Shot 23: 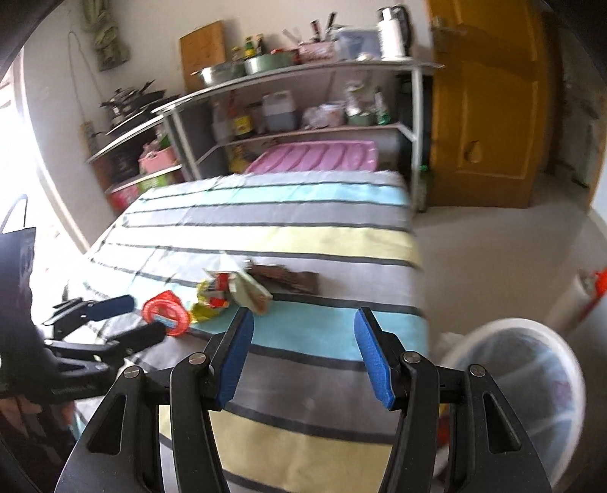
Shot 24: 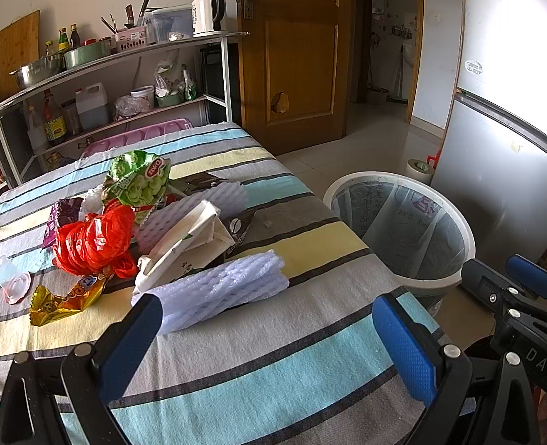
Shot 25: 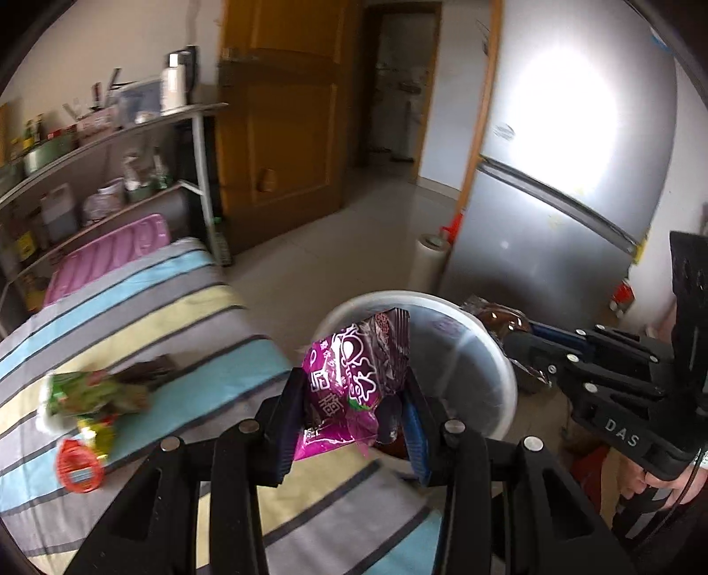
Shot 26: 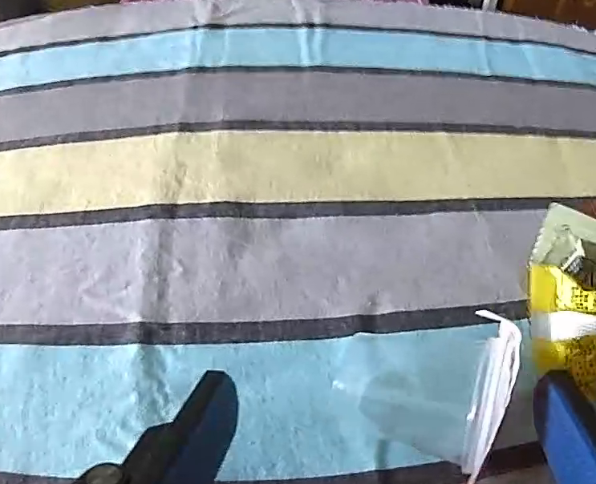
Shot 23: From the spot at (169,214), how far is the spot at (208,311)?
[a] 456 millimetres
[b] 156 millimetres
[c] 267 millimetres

c

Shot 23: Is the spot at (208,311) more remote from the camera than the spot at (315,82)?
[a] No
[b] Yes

a

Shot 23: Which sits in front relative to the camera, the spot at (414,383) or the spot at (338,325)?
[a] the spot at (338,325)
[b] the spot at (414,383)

b

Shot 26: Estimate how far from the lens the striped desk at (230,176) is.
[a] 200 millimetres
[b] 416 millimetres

a

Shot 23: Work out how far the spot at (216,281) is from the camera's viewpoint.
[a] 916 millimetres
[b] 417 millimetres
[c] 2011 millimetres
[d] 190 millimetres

d

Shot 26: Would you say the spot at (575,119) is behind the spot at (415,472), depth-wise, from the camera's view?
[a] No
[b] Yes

b

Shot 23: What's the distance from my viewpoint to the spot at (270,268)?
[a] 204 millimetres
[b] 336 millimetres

a

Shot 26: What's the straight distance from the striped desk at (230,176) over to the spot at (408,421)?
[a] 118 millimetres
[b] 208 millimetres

a

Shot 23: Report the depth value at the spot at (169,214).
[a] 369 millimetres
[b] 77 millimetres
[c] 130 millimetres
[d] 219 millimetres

a

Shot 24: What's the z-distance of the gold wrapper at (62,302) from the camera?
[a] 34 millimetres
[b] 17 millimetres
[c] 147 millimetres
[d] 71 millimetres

c

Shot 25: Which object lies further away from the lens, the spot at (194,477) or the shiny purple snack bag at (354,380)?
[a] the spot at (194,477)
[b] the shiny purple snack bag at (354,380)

b

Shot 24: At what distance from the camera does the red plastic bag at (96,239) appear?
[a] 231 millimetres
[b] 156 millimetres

b

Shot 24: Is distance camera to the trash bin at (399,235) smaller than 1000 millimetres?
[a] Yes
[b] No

a

